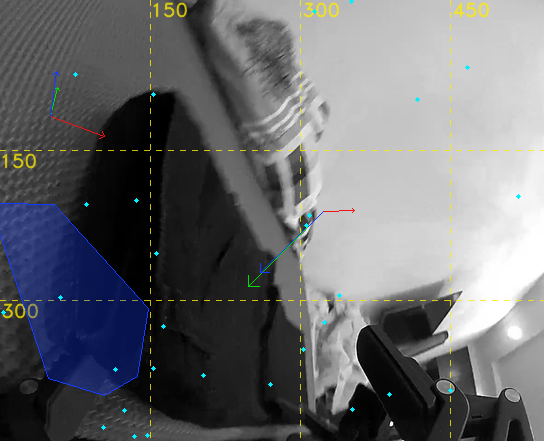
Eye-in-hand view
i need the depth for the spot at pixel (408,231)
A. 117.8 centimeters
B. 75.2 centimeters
A

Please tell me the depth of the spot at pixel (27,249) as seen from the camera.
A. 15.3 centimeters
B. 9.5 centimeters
B

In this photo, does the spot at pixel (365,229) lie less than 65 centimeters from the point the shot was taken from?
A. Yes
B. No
B

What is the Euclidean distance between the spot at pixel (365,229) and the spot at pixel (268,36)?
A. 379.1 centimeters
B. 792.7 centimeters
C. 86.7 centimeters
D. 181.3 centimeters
C

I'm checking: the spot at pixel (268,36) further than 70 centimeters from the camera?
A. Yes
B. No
B

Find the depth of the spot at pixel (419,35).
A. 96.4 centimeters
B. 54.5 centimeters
B

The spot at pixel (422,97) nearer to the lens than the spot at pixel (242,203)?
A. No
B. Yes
A

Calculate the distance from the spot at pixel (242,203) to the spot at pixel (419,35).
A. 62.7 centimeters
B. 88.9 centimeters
A

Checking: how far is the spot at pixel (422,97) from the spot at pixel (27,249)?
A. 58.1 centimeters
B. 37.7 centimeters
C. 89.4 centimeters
C

